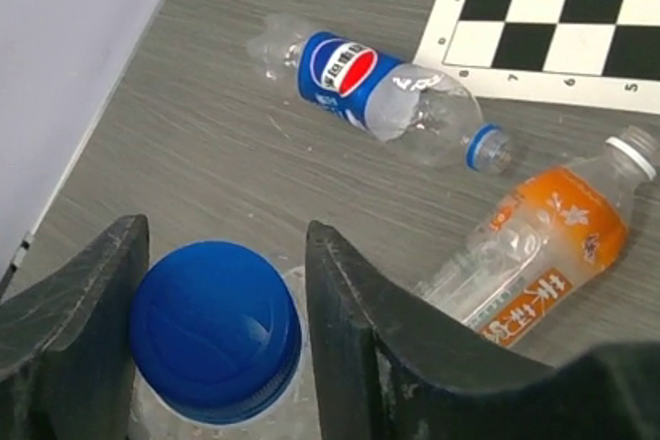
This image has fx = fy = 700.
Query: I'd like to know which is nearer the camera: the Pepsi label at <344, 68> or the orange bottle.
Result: The orange bottle.
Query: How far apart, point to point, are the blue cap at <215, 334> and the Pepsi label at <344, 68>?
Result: 39.2 cm.
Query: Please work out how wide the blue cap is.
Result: 2.8 cm.
